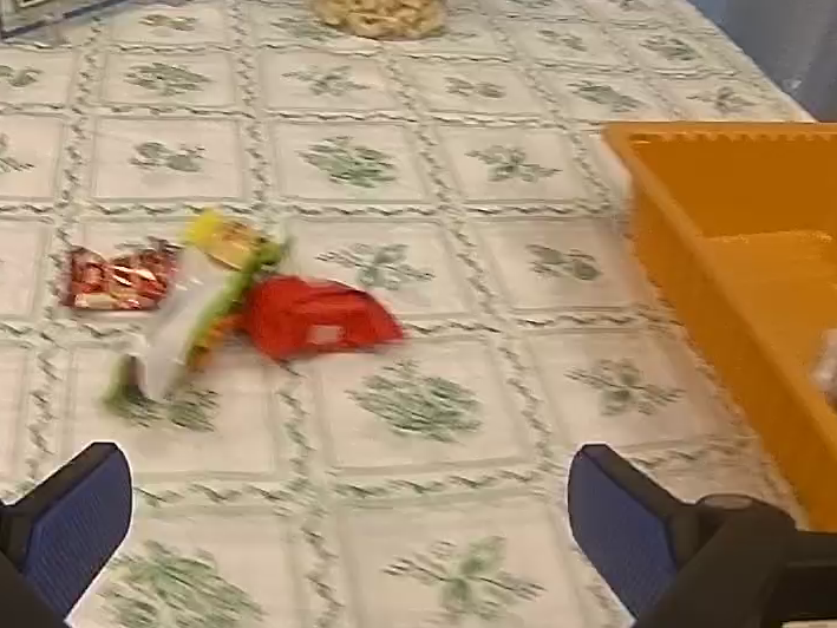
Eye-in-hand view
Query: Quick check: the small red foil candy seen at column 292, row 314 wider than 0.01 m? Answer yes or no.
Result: yes
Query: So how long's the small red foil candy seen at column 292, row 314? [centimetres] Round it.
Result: around 6 cm
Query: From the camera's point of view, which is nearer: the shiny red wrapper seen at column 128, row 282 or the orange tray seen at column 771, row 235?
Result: the shiny red wrapper
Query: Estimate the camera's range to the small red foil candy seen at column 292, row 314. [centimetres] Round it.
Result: around 36 cm
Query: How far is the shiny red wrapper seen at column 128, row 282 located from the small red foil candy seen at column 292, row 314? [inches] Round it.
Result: around 3 in
